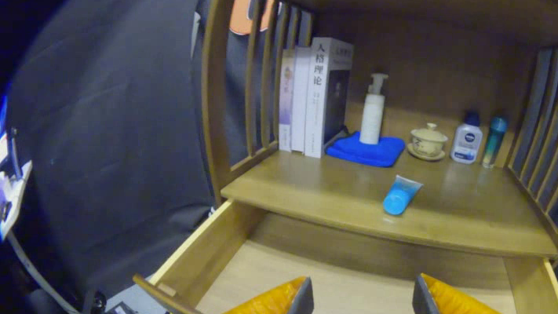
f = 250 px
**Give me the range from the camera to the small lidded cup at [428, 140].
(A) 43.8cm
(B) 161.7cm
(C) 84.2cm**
A

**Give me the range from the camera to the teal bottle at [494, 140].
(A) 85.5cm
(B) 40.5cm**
B

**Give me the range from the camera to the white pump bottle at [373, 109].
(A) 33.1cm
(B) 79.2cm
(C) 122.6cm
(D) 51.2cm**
D

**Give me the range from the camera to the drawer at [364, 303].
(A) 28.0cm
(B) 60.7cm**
A

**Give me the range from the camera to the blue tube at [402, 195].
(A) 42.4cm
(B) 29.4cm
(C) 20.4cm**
B

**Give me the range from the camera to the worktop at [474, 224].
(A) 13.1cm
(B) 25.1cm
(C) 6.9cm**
B

